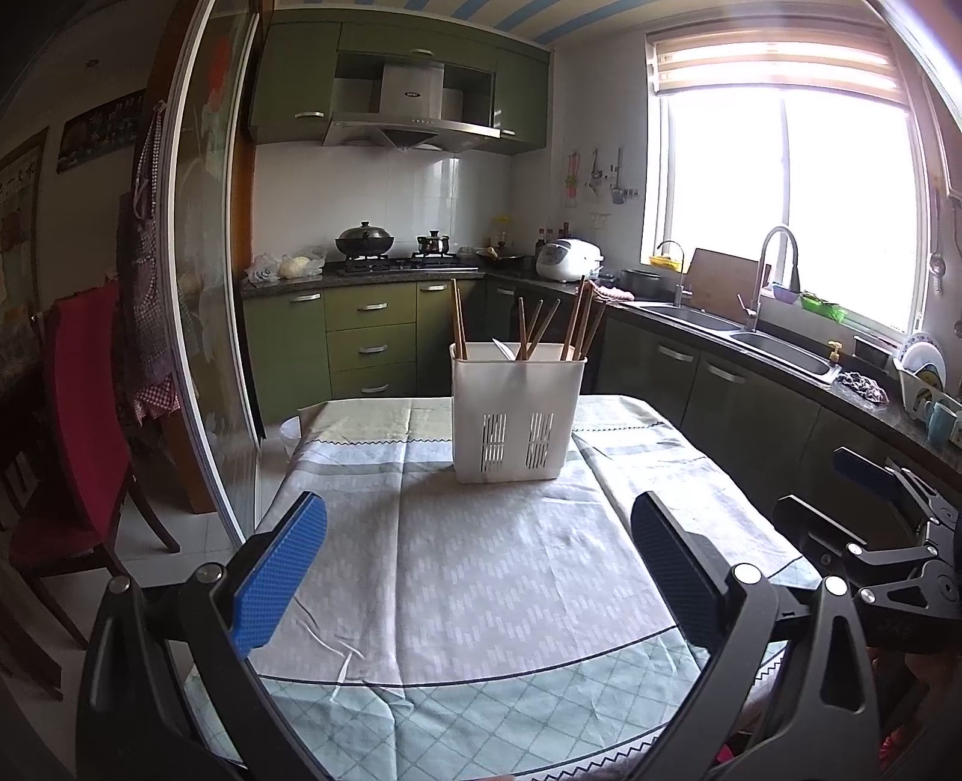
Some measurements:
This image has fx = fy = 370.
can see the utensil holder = true
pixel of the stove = <400, 265>
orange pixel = can't see any orange
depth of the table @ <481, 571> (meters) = 0.314
